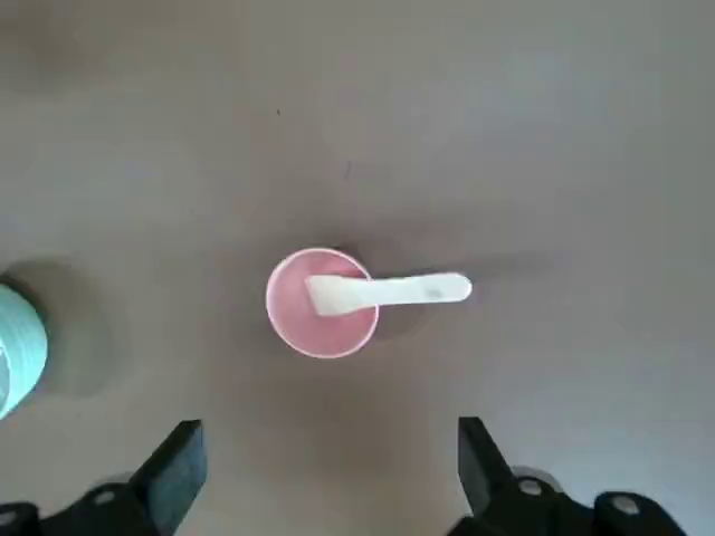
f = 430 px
What's the lateral misalignment of the pink bowl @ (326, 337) relative to the jaws in centimetres? left by 2.8
How far must the end effector move forward until its tips are level with the pink bowl in centimetres? 31.9
